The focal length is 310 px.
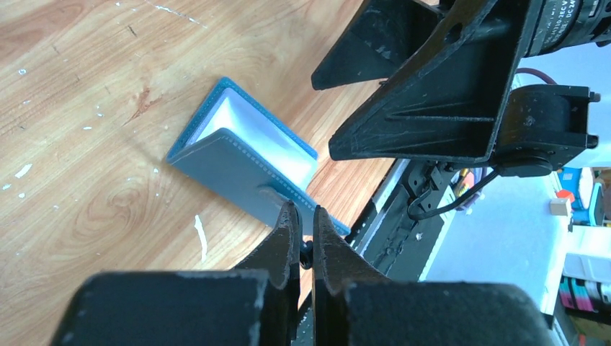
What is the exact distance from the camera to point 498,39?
0.424 ft

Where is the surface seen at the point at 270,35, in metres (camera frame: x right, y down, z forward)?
(-0.035, -0.120, 0.265)

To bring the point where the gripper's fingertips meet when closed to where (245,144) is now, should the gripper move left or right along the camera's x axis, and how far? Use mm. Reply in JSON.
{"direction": "left", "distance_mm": 31}

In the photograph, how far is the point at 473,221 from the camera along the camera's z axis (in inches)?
18.27

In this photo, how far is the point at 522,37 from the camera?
123mm

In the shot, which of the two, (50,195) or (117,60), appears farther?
(117,60)

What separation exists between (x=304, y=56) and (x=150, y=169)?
0.166 meters

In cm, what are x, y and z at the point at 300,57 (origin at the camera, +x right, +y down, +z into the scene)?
(-1.0, -10.8, 28.3)

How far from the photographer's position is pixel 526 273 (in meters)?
0.591

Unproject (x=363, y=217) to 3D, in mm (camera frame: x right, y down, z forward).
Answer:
(55, 44, 331)

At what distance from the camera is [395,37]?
8.84 inches

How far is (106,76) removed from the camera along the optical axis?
19.2 cm

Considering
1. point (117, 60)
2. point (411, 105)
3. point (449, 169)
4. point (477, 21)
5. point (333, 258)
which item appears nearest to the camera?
point (333, 258)

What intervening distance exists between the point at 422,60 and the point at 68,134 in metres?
0.197

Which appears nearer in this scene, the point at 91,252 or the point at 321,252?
the point at 321,252

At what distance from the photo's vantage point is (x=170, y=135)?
0.214 m

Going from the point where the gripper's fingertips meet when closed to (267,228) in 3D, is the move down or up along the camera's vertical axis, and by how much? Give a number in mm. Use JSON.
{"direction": "down", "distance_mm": 26}

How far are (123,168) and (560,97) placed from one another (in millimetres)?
385

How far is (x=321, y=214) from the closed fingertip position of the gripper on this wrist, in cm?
2.2

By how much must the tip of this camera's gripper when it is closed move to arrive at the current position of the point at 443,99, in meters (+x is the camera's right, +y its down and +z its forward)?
(0.066, -0.055, 0.002)

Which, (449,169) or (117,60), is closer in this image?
(117,60)

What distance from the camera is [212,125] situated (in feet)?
0.696

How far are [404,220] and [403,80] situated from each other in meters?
0.253

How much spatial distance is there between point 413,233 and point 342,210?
0.114 m

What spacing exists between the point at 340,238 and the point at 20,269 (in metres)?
0.179

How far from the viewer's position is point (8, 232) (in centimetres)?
16.3

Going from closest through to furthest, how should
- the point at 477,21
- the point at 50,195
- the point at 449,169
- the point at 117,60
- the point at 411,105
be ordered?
the point at 477,21 < the point at 411,105 < the point at 50,195 < the point at 117,60 < the point at 449,169
